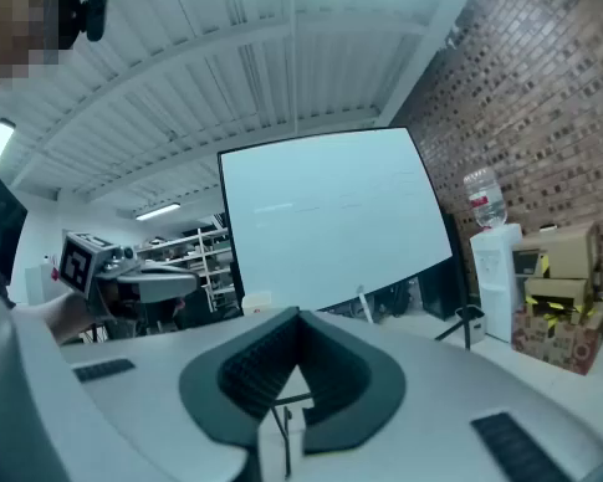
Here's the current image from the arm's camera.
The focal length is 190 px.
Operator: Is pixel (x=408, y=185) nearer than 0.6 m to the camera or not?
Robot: no
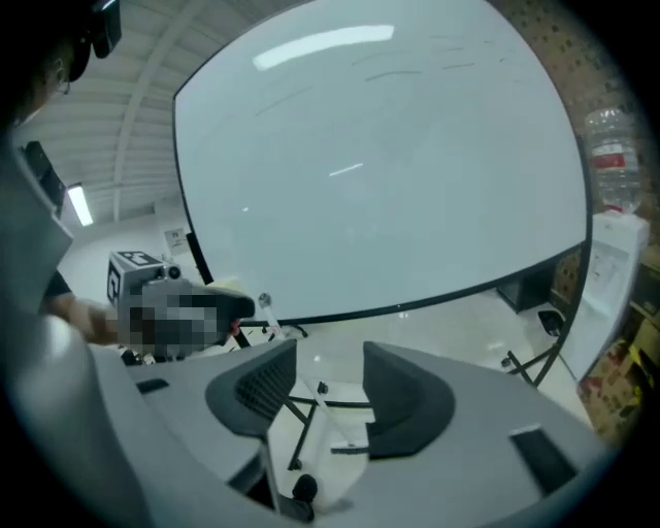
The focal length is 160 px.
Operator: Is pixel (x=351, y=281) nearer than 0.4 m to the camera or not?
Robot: yes
